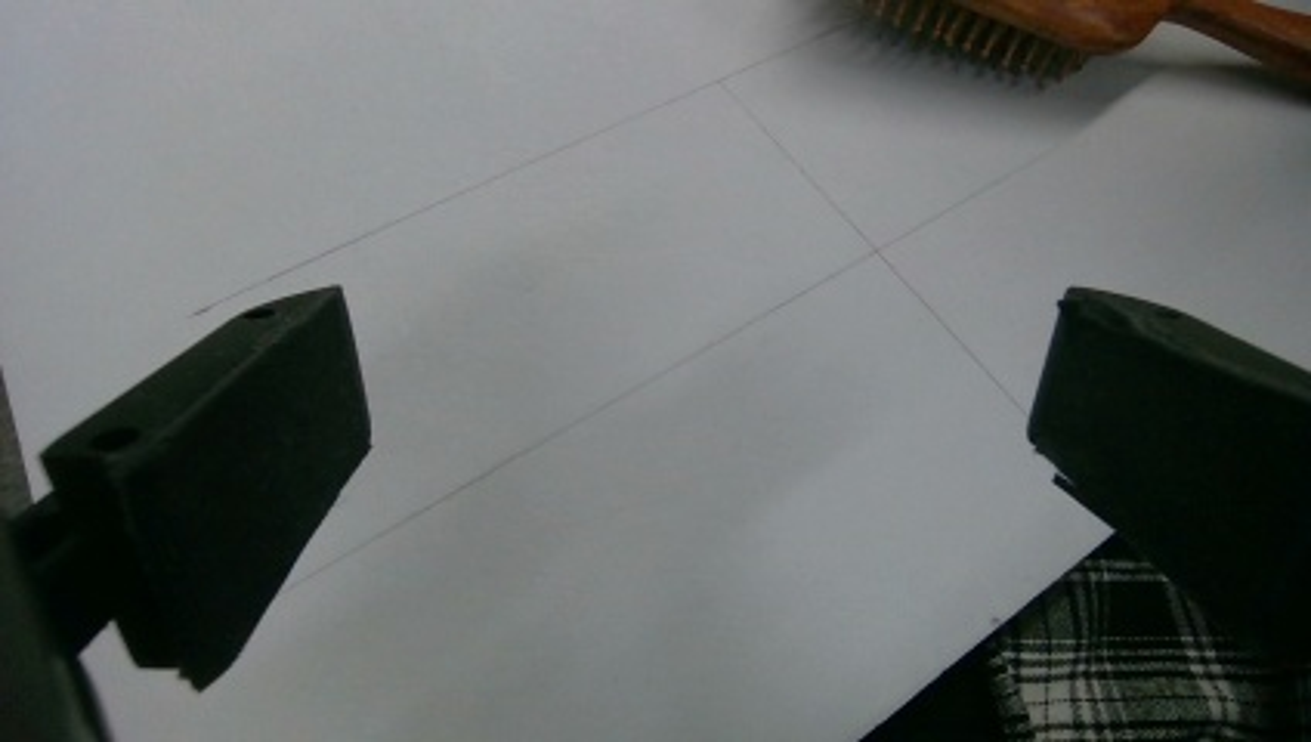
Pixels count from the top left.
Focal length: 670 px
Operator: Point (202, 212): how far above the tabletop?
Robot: around 0.0 in
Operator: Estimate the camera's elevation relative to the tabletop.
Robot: around 7.1 in
